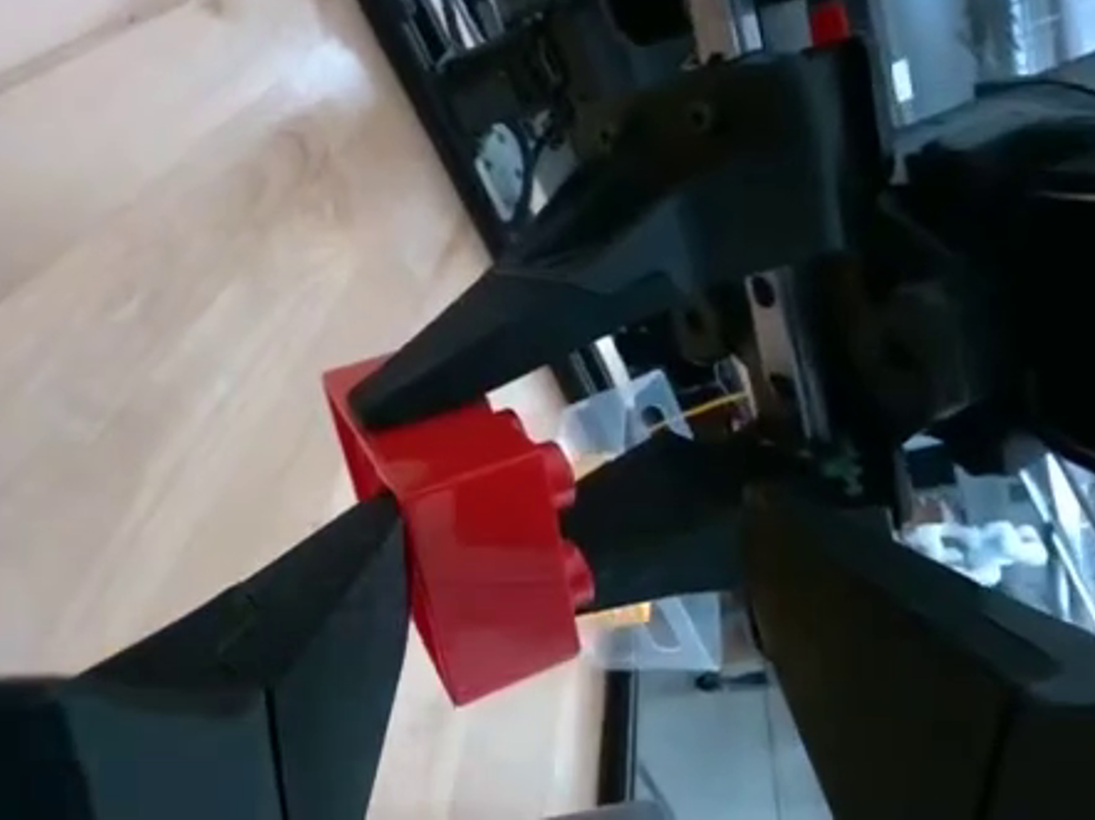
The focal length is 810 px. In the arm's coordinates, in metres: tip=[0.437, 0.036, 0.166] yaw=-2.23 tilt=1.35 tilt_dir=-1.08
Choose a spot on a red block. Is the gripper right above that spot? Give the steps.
Red block: at (481, 484)
Spot straight below the gripper: (566, 517)
Gap right in the picture ≈ -0.013 m
Gap up in the picture ≈ 0.000 m
Picture right, in the arm's axes = (cos(yaw), sin(yaw)) = (cos(-2.23), sin(-2.23)) = (-0.612, -0.790)
Picture up, in the arm's axes = (-sin(yaw), cos(yaw)) = (0.790, -0.612)
Move = gap right × picture right + gap up × picture up = -0.013 × (-0.612, -0.790) + 0.000 × (0.790, -0.612) = (0.008, 0.010) m
New position = tip + move = (0.437, 0.036) + (0.008, 0.010) = (0.445, 0.046) m
Distance to move = √(0.008² + 0.010²) = 0.013 m
Lined up (within 0.02 m)? 0.013 < 0.02, so yes
